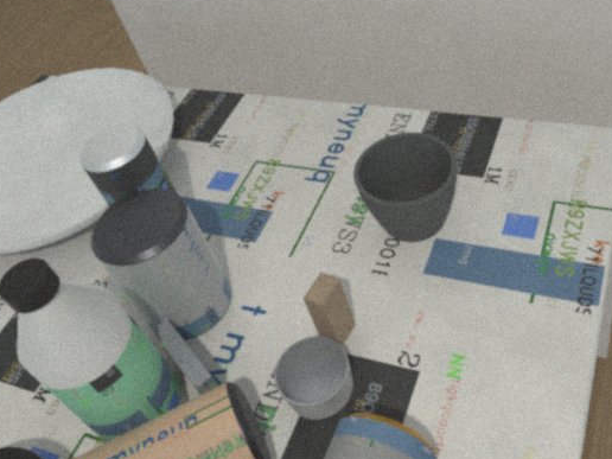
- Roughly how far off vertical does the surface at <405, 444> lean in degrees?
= 56
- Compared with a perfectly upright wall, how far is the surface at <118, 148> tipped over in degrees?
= 90
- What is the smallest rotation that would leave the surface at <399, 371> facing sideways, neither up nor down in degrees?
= 90
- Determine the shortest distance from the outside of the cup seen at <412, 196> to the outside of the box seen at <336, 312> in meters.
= 0.074
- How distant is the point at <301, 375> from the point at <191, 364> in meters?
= 0.081
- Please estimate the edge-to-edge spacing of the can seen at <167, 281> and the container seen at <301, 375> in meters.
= 0.080
